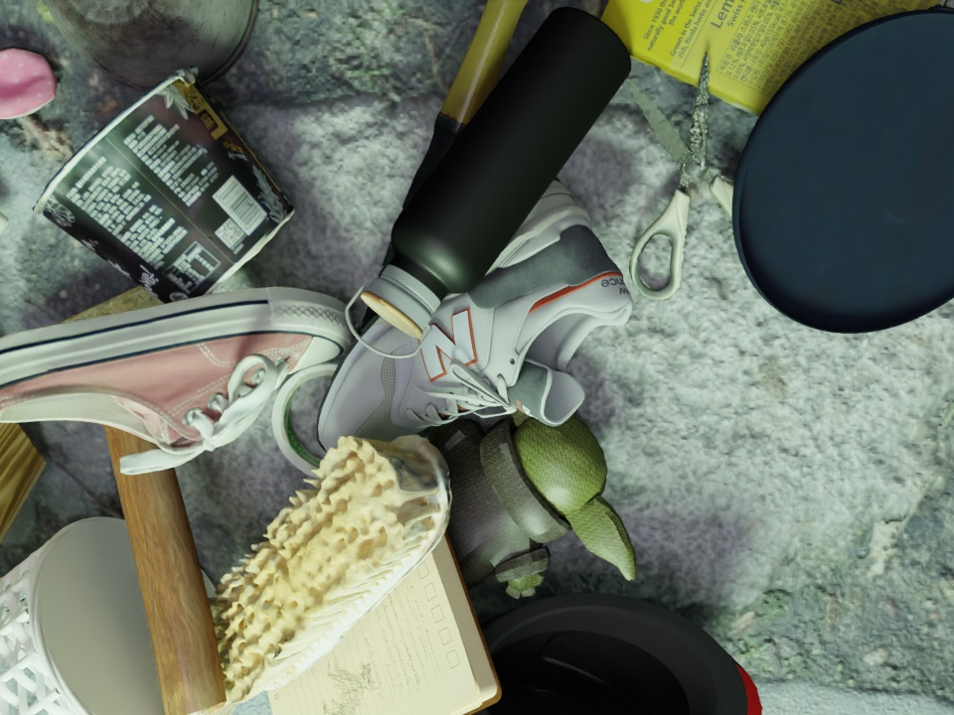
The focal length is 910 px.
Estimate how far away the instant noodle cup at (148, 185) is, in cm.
59.2
